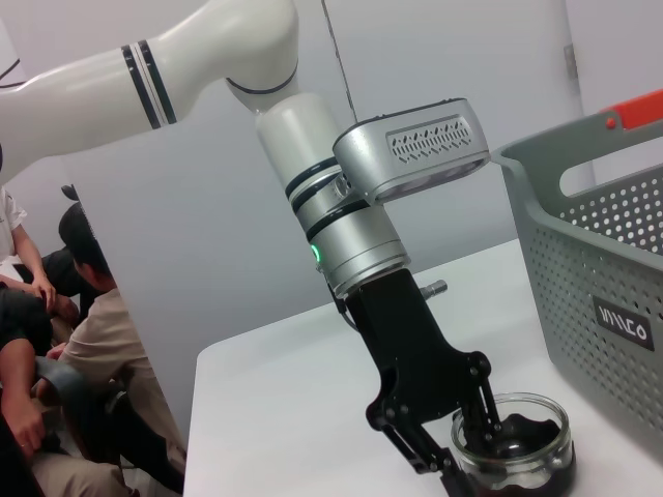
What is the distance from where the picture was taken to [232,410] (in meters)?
0.647

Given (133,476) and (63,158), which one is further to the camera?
(133,476)

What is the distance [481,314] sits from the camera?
683 millimetres

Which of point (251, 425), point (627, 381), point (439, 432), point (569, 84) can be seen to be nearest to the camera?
point (627, 381)

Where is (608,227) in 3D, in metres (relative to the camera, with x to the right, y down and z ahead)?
(0.245, -0.022, 0.573)

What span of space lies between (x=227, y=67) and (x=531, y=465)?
1.127ft

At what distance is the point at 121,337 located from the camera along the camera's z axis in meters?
1.347

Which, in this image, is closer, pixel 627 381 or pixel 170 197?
pixel 627 381

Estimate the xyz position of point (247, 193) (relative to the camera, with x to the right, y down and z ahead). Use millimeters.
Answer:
(-127, -81, 876)

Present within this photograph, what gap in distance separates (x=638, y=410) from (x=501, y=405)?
92 millimetres

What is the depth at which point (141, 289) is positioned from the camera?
89.8 centimetres

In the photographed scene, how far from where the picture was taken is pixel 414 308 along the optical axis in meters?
0.417

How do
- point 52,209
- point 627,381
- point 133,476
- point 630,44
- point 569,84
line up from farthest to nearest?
point 52,209 > point 133,476 > point 569,84 > point 630,44 > point 627,381

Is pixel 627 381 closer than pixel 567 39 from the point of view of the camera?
Yes

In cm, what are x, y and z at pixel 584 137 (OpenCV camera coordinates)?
(21.3, -9.9, 54.7)

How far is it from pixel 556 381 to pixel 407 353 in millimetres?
192

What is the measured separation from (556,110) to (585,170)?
0.335 ft

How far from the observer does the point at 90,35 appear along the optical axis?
2.639 ft

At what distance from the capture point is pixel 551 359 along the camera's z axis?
21.27 inches

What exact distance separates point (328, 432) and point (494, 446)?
0.184 metres

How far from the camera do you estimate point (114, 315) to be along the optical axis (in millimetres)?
1346

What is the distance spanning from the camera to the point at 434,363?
40.6 centimetres

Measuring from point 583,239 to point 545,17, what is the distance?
54.0 cm
